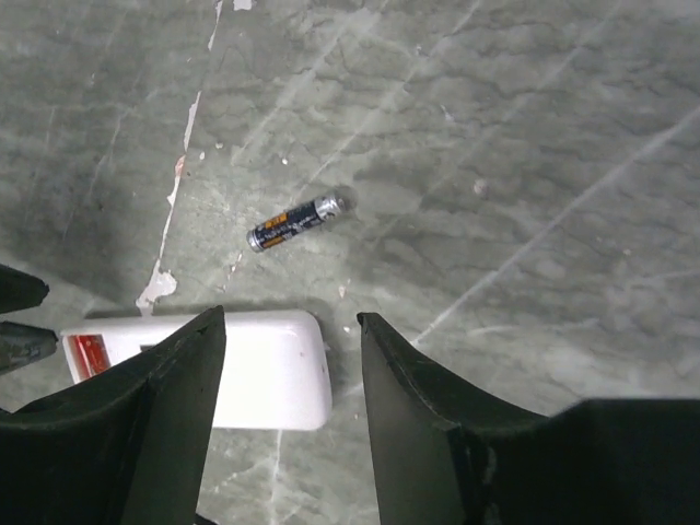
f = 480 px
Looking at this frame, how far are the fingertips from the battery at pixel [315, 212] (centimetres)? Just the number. 5.1
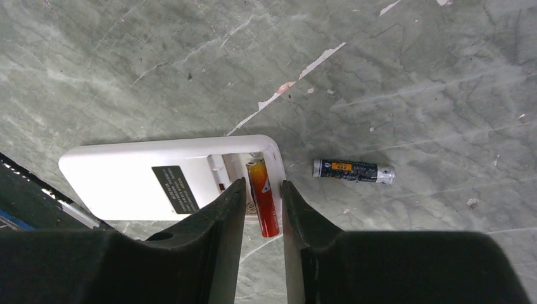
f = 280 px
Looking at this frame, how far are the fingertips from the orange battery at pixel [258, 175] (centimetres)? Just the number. 0.8
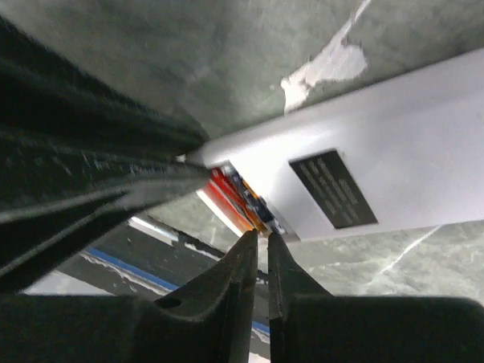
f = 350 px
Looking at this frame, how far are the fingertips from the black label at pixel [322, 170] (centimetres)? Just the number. 4.9
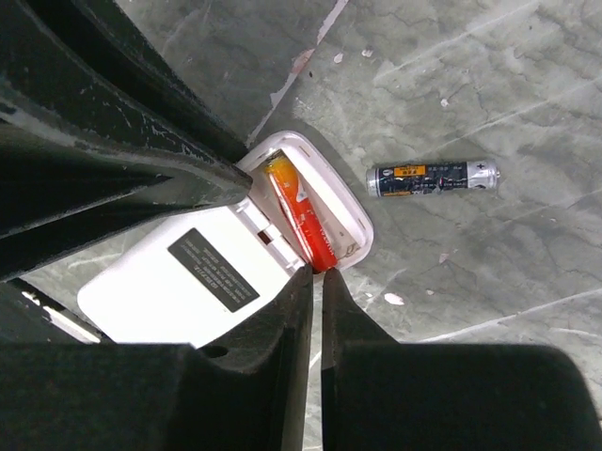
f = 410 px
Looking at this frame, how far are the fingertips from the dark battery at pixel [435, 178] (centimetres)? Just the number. 5.4
